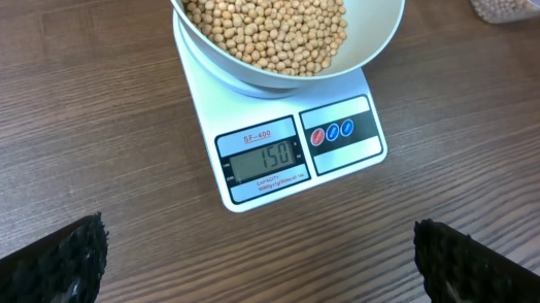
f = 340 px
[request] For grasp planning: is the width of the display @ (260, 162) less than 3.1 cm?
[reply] yes
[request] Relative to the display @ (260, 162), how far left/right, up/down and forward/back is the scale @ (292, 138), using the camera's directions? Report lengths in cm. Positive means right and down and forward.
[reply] [2.6, -1.8, 0.9]
